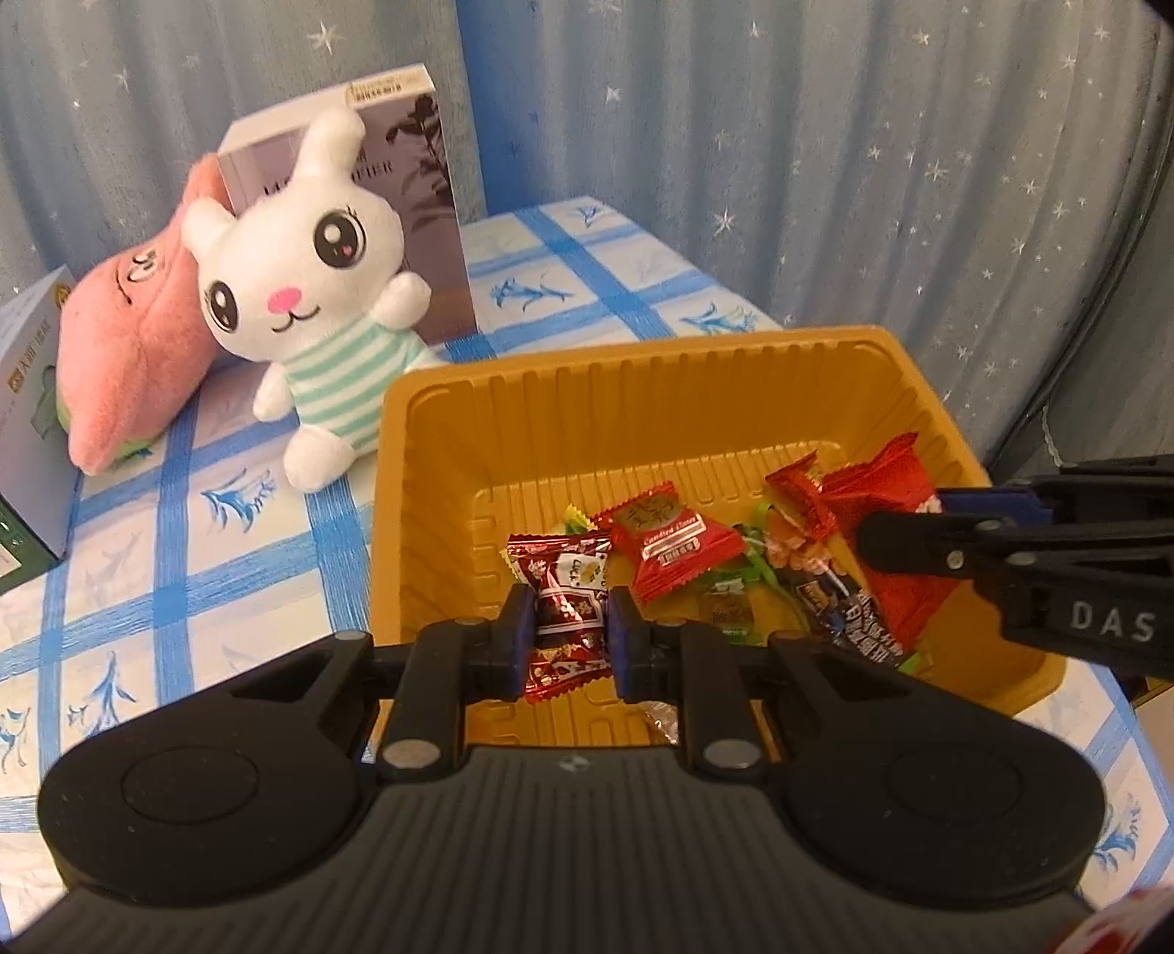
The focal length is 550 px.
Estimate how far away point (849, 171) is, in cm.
54.3
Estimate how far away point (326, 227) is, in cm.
22.8
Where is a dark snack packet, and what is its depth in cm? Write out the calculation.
Position in the image: (564, 568)
Edge pixels: (557, 535), (563, 692)
Size in the image = √((563 - 557)² + (692 - 535)²) = 157 px
Actual size ≈ 4.5 cm
Depth = focal length · actual size / size in the image = 550 · 4.5 / 157 = 15.8 cm
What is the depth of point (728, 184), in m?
0.555
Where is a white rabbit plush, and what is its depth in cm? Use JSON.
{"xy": [303, 289], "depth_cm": 23.4}
